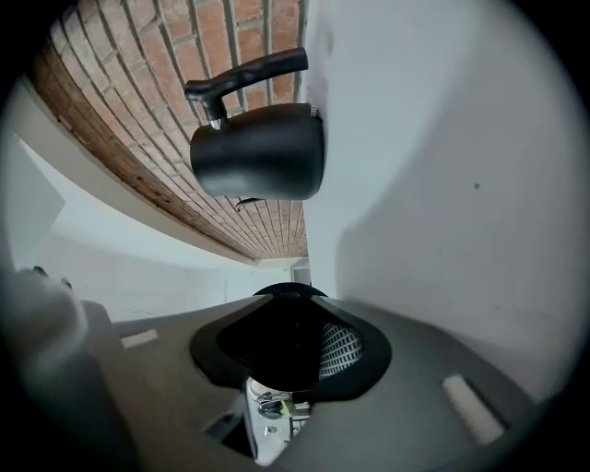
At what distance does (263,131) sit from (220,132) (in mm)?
48

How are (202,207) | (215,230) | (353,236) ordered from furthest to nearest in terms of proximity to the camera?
(215,230), (202,207), (353,236)

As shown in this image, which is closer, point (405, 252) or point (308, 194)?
point (405, 252)

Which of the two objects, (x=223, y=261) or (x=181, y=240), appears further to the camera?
(x=223, y=261)

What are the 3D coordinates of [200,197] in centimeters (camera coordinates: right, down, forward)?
(-41.9, -15.1, 55.0)

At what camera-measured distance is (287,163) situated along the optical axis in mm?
133

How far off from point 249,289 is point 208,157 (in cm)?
286.2

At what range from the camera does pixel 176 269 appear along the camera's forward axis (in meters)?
2.323

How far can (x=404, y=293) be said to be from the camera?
49mm

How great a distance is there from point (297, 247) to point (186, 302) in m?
2.843

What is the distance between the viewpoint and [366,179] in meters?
0.072

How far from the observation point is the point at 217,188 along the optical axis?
154mm

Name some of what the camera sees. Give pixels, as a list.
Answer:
- brick wall [129, 88]
- white worktop [443, 185]

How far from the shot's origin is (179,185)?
45.1cm

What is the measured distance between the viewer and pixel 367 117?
59mm

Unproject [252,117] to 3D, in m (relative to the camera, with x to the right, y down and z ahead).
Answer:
(-0.044, -0.122, 0.121)

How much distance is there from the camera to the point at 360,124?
6.6 cm

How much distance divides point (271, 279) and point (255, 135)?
2753 millimetres
